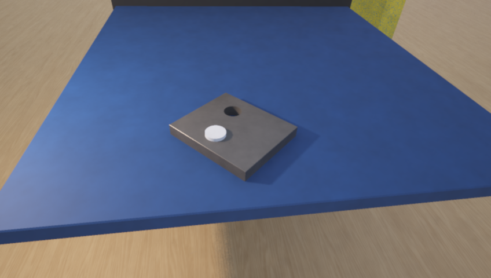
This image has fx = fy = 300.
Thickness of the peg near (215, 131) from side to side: 0.037 metres
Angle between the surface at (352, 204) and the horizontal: 90°
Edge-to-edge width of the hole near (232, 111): 0.035 metres
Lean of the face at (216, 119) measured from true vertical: 90°
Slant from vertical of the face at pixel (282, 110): 90°
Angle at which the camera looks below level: 40°
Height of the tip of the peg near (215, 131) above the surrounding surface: 0.006 metres
